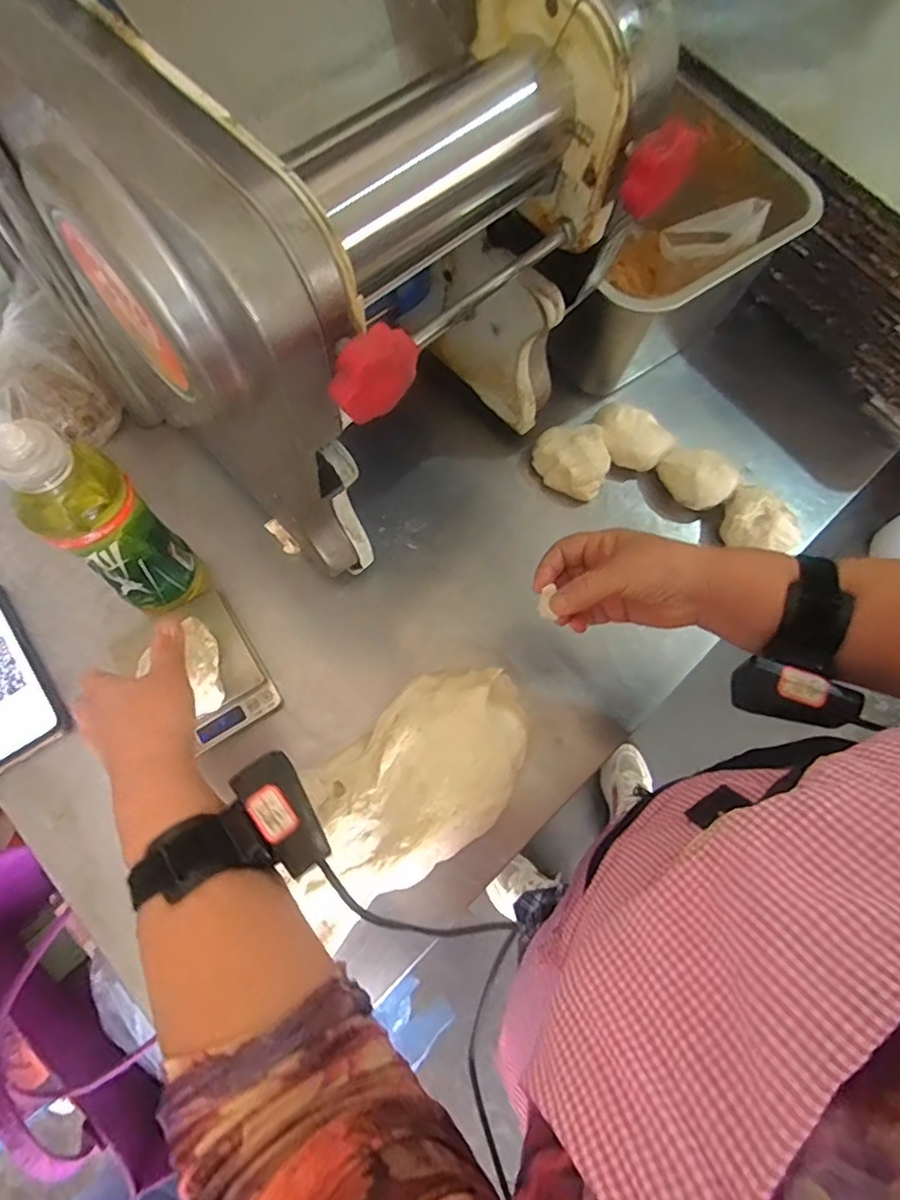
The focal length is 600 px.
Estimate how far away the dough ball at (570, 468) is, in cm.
60.7
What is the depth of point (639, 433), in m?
0.59
